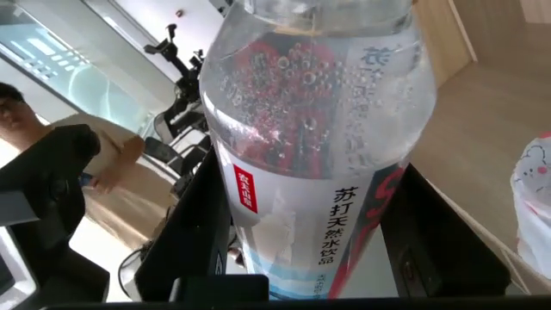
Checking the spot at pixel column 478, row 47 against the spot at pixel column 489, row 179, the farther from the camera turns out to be the spot at pixel column 478, row 47.
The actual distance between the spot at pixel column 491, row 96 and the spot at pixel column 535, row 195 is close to 15.2 inches.
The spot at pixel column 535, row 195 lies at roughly 15.9 inches from the camera.
